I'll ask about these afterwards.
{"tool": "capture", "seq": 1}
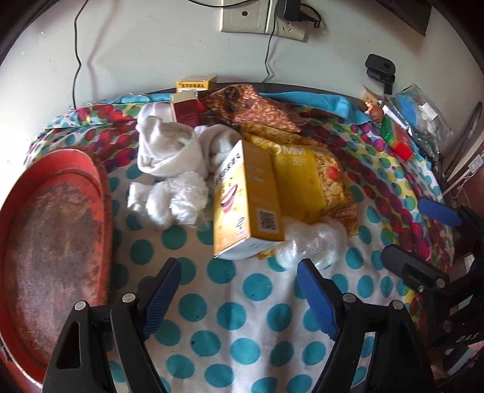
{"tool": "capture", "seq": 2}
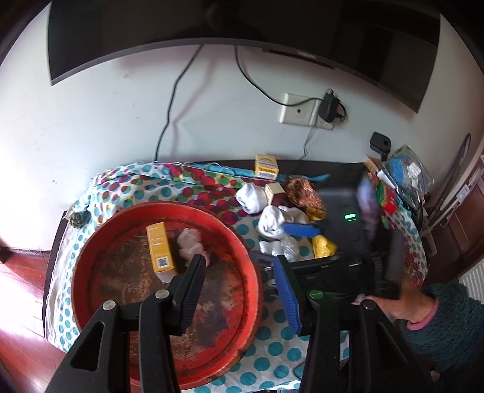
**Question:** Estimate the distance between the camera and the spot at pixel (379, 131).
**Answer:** Approx. 48.5 centimeters.

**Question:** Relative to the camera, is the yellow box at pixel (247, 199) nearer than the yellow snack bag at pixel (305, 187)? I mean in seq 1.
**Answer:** Yes.

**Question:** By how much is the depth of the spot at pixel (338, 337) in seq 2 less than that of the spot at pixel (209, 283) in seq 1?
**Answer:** 9.5 centimeters.

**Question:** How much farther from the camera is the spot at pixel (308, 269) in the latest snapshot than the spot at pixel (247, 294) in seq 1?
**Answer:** 2.4 centimeters.

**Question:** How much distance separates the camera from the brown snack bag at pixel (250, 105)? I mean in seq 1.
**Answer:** Approx. 19.4 centimeters.

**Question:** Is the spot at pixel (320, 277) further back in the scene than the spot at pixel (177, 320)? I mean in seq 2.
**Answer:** Yes.

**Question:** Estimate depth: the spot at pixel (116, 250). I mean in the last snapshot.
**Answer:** Approx. 29.3 centimeters.

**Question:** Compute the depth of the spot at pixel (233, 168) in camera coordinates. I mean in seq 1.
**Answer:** Approx. 14.5 centimeters.

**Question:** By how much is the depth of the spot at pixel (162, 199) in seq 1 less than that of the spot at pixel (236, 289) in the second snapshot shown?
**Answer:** 14.2 centimeters.

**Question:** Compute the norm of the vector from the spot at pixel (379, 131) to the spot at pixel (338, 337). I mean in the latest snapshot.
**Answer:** Approx. 72.4 centimeters.

